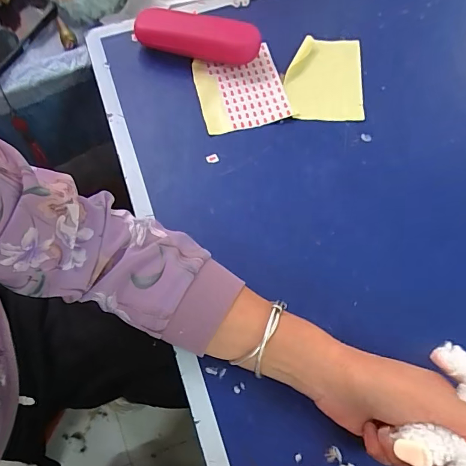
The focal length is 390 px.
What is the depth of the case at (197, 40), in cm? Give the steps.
Edge pixels: (134, 28), (260, 47)
Real span ≈ 15.6 cm
Span in the image = √((260 - 134)² + (47 - 28)²) = 127 px
Depth = focal length · real span / span in the image = 390 · 15.6 / 127 = 47.9 cm
